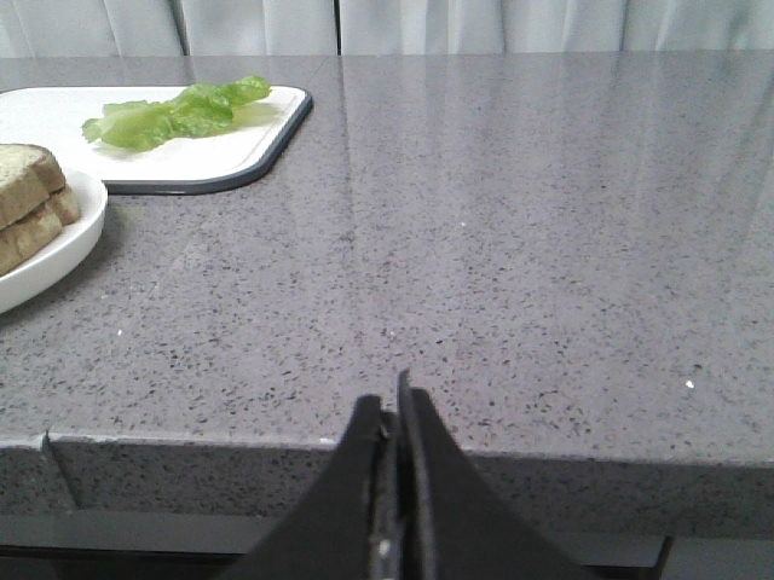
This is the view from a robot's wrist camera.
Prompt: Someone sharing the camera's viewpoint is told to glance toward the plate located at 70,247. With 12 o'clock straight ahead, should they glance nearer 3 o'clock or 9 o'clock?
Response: 9 o'clock

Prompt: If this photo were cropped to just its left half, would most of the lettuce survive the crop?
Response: Yes

